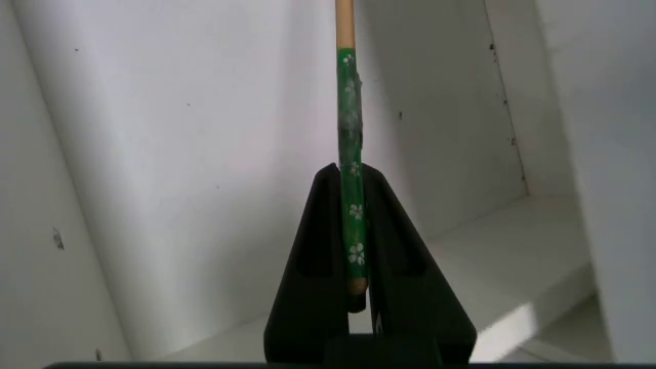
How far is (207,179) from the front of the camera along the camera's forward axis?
0.23 m

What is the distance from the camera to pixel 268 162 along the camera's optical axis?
9.79 inches

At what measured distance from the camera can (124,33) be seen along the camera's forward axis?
0.711 feet

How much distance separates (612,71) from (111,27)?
0.27 metres

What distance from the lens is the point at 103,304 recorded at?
0.21 metres

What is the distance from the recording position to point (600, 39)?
11.7 centimetres

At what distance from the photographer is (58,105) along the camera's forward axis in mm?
210

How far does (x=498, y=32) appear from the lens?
318 millimetres

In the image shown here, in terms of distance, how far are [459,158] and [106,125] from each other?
11.11 inches

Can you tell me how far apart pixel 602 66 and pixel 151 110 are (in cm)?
24.3

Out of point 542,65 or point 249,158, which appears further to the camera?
point 542,65

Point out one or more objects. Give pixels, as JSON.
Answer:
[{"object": "wooden chopstick", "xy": [346, 92]}]

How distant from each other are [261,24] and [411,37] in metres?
0.13

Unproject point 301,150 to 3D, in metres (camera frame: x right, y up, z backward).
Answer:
(-0.019, 0.027, -0.256)

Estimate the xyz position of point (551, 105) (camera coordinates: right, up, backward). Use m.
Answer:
(0.228, 0.081, -0.332)

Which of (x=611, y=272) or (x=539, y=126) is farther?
(x=539, y=126)

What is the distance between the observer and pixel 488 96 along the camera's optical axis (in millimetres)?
313

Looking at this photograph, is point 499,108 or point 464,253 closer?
point 464,253
